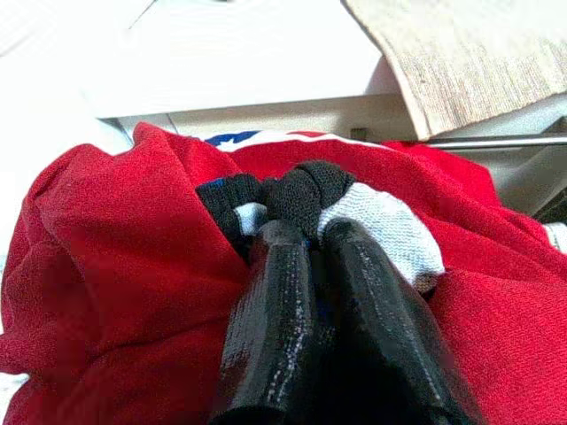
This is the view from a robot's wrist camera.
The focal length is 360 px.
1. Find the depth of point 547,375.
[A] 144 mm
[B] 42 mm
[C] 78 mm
C
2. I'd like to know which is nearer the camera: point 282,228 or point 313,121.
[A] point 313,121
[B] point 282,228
B
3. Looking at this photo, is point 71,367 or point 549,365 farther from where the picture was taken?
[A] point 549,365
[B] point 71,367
B
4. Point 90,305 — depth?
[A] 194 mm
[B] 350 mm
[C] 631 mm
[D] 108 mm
D
